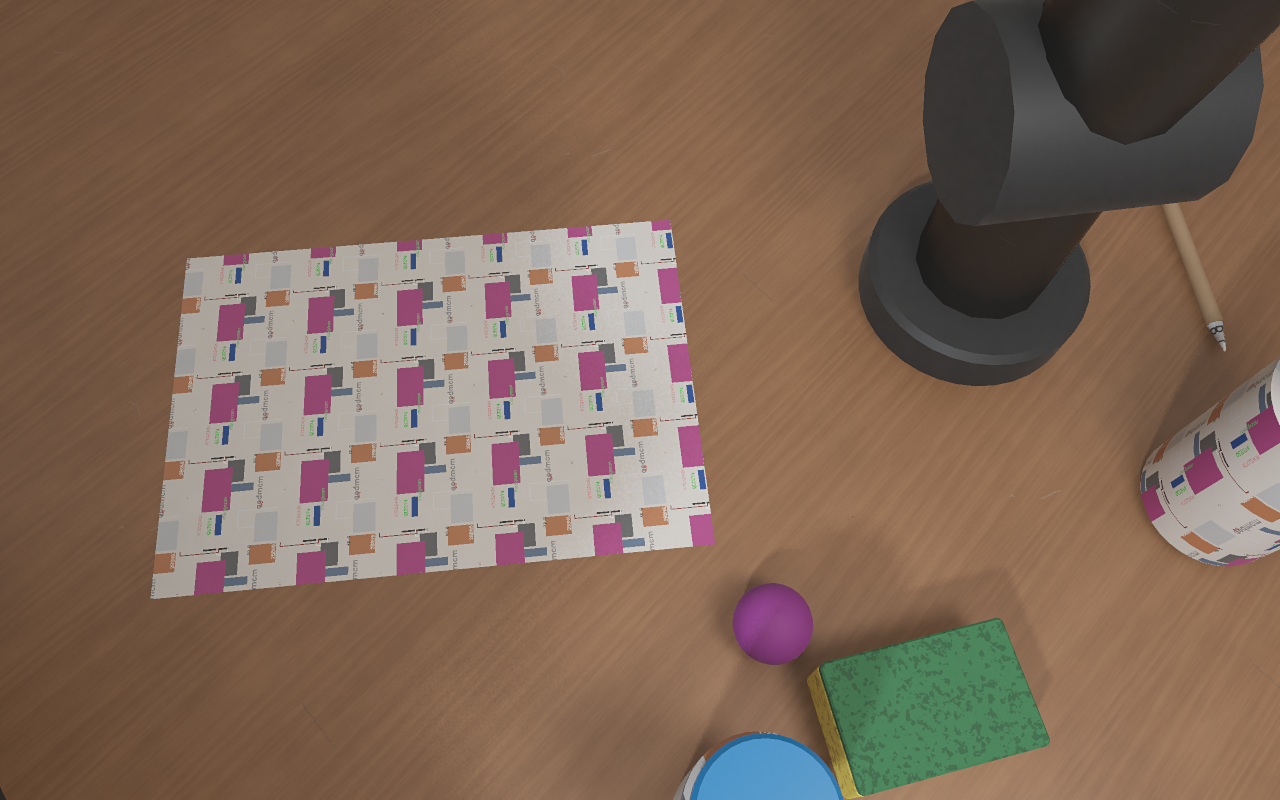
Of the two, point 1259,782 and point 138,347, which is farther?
point 138,347

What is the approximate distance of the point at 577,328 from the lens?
574 mm

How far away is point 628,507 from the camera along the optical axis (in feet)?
1.732

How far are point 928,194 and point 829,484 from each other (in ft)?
0.607

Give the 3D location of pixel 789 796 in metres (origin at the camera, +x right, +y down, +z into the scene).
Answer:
(0.053, 0.140, 0.343)

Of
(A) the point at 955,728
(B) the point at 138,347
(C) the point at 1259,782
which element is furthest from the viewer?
(B) the point at 138,347

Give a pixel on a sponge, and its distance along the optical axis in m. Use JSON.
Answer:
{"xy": [925, 708], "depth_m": 0.446}

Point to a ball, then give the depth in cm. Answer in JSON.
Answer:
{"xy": [772, 623], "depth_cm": 46.4}

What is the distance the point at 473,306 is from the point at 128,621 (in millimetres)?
250

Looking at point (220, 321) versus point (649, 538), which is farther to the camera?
point (220, 321)

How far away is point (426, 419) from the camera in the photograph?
21.59 inches

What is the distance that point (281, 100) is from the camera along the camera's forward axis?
0.643 m

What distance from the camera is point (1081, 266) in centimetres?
55.4

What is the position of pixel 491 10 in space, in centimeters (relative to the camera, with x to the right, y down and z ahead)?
(-10.4, -27.3, 67.8)

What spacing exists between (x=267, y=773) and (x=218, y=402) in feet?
0.676

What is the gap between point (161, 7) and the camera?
0.677 meters

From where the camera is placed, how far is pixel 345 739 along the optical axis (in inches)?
18.79

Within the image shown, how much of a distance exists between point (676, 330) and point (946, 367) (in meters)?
0.155

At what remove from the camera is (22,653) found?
1.618ft
